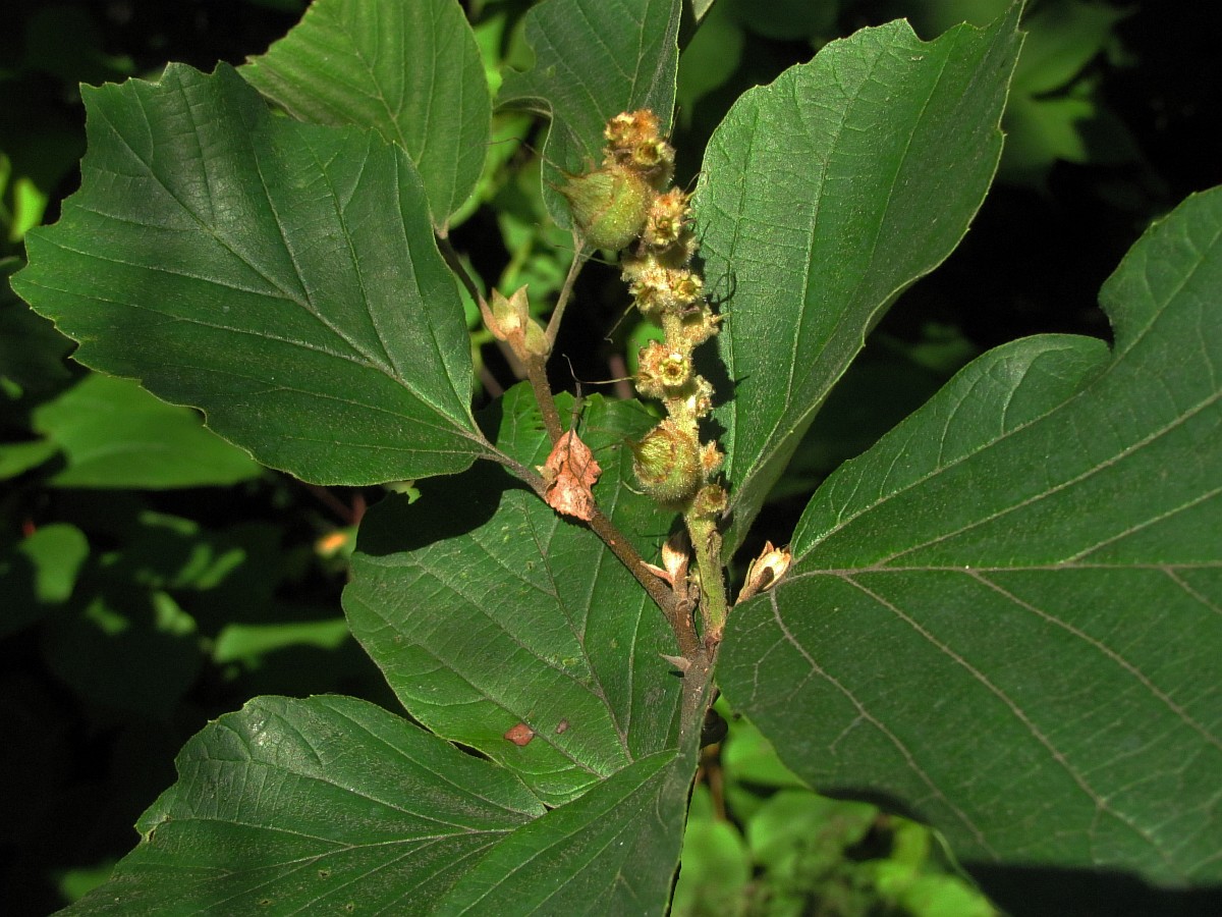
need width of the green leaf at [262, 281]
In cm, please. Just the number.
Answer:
4.0
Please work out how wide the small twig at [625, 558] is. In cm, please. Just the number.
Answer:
0.2
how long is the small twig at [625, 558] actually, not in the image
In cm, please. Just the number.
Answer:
3.2
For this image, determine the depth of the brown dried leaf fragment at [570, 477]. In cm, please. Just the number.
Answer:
20.0
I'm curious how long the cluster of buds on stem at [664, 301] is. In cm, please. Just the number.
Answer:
4.5
